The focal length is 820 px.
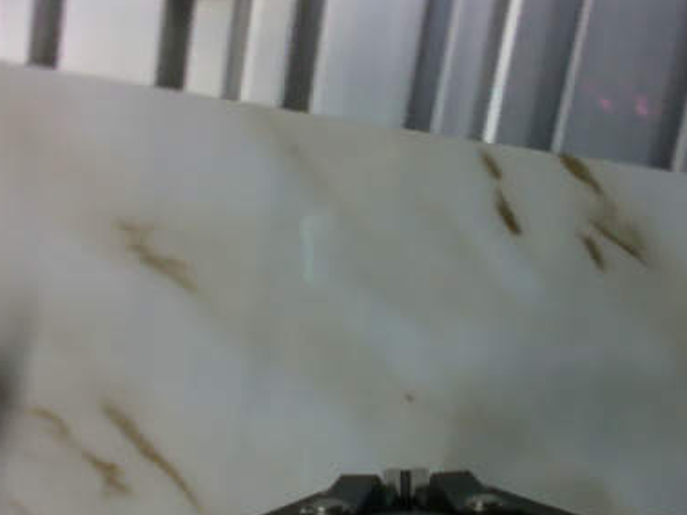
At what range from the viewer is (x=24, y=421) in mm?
290

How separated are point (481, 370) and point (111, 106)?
148 millimetres

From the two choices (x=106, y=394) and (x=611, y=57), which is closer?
(x=611, y=57)

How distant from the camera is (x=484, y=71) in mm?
259

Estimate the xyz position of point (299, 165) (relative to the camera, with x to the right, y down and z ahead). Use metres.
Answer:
(-0.014, -0.030, 0.267)

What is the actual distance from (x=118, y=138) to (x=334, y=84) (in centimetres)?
7.1

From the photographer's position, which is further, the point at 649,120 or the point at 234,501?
the point at 234,501

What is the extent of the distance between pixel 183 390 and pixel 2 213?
0.268 feet

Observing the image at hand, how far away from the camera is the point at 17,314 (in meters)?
0.283

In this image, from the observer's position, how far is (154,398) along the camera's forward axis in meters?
0.285

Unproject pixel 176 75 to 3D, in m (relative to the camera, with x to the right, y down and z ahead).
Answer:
(-0.053, -0.058, 0.267)

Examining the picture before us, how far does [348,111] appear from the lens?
265 millimetres

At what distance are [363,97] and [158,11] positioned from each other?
0.069 m

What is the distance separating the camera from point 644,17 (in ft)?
0.825

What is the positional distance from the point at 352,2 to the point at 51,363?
15.5 centimetres

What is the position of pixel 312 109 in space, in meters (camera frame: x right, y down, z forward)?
(-0.010, -0.048, 0.265)

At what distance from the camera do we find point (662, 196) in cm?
25.9

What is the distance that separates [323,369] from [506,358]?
0.203ft

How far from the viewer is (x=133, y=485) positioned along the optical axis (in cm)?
29.1

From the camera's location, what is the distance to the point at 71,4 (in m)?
0.267

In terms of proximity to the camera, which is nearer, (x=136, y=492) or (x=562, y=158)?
(x=562, y=158)
